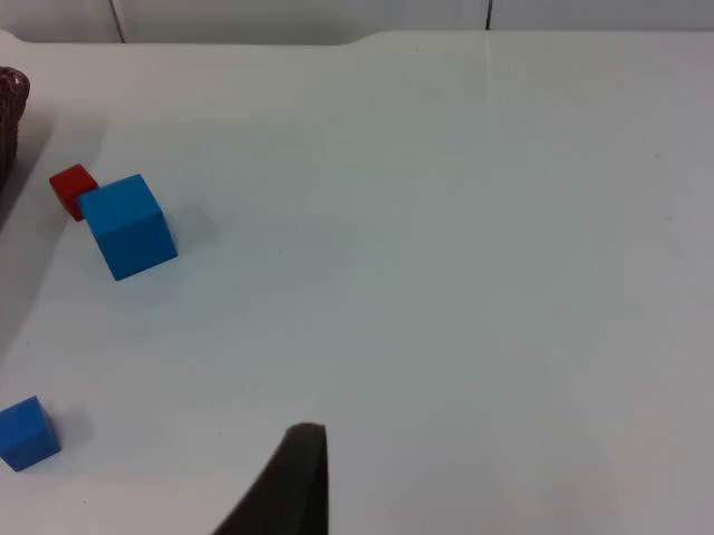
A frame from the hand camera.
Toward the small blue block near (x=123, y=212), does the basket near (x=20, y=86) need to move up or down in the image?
down

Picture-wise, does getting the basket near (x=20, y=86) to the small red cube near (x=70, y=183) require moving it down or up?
down

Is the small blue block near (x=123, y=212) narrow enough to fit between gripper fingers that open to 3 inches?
yes

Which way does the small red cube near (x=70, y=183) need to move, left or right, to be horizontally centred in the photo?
right

